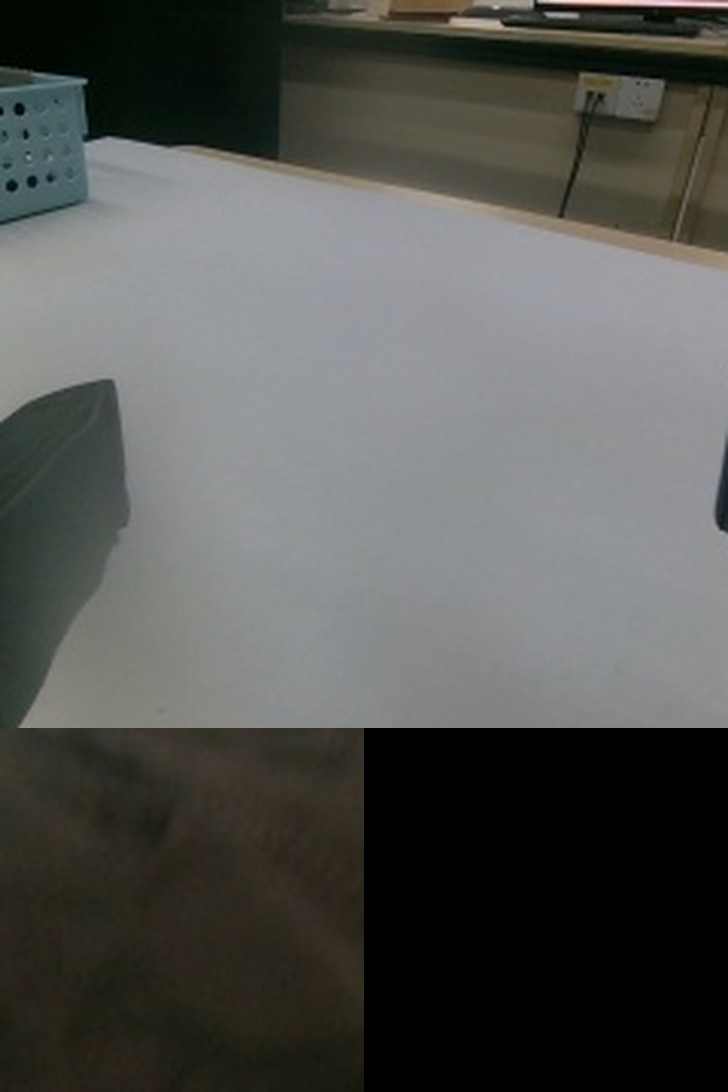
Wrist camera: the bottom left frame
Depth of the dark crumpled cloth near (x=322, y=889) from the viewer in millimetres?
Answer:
117 mm
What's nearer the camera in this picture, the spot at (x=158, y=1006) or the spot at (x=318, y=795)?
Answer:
The spot at (x=158, y=1006)
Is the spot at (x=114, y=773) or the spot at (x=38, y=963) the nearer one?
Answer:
The spot at (x=38, y=963)
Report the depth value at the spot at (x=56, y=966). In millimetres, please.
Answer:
118 mm
